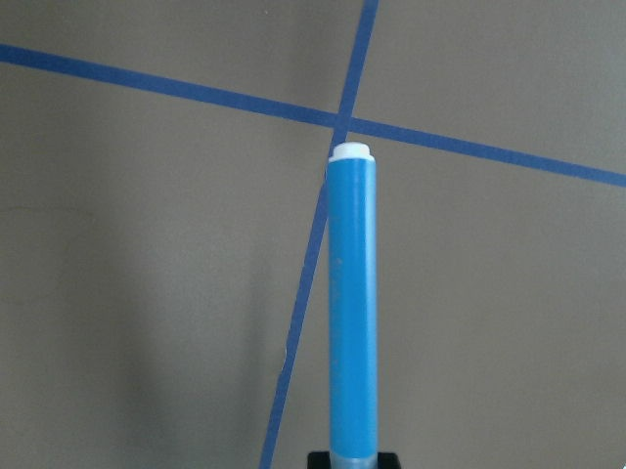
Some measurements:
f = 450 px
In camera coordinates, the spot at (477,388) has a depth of 41 centimeters.
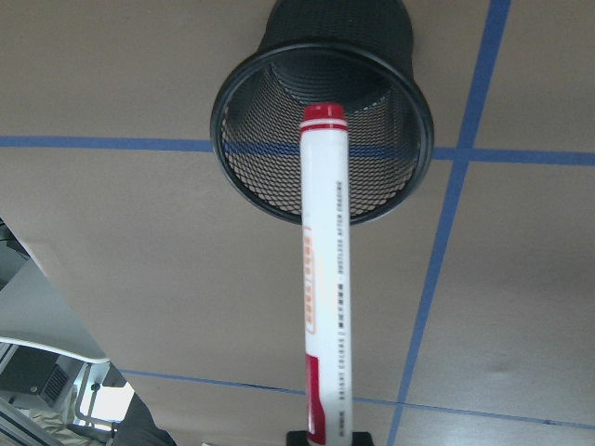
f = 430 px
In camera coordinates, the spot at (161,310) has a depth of 49 centimeters.
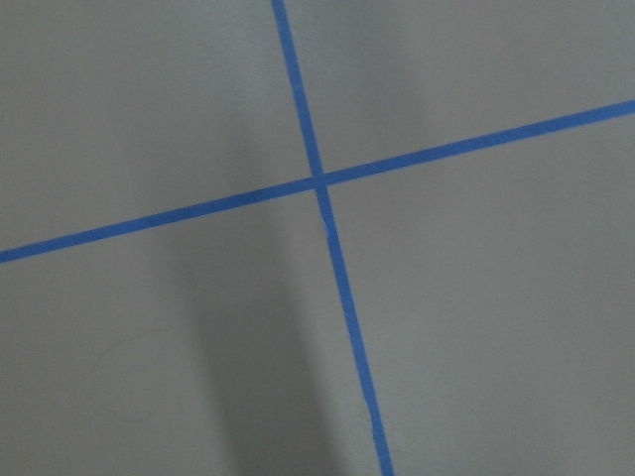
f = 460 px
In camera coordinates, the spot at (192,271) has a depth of 39 centimeters.
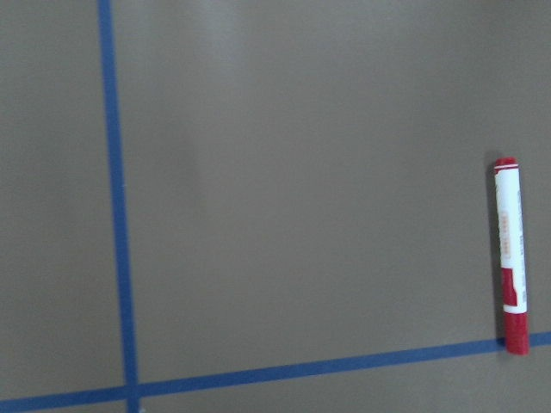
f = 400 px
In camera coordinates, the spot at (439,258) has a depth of 28 centimeters.
